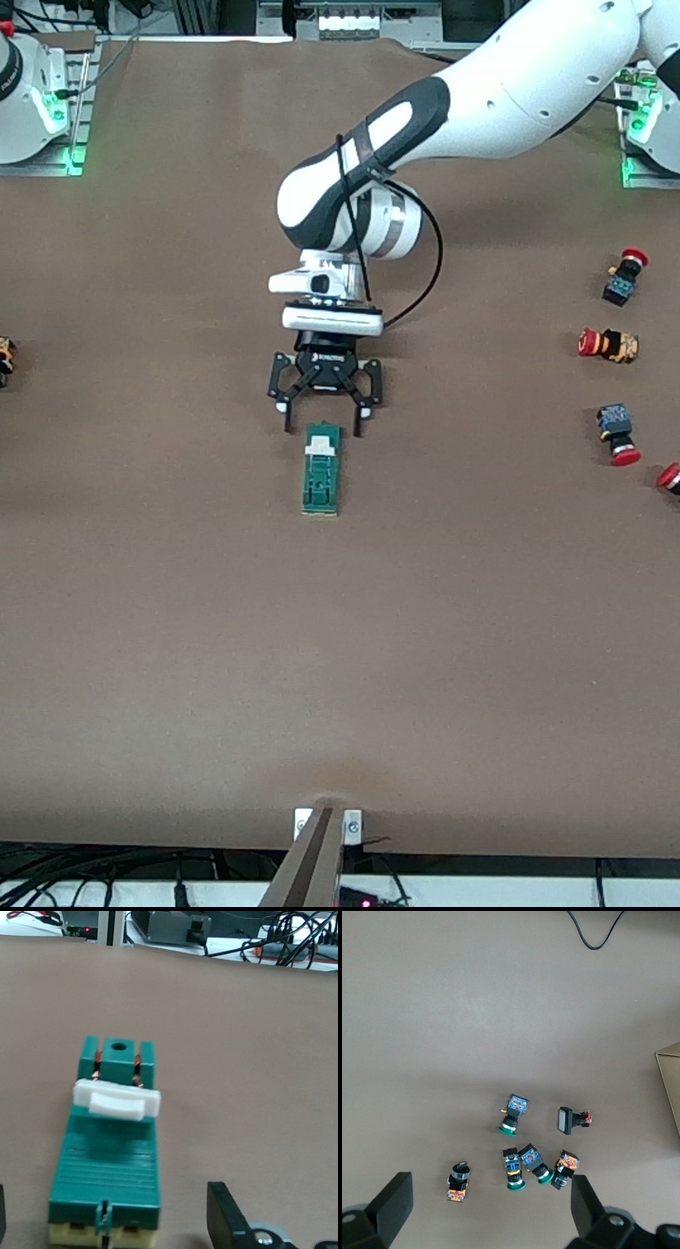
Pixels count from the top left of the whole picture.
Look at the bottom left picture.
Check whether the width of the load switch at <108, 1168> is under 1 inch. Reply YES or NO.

NO

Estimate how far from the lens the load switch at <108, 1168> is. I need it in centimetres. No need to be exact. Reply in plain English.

The load switch at <108, 1168> appears at a camera distance of 14 centimetres.

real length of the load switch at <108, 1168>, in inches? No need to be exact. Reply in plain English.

The longest measurement of the load switch at <108, 1168> is around 4 inches.

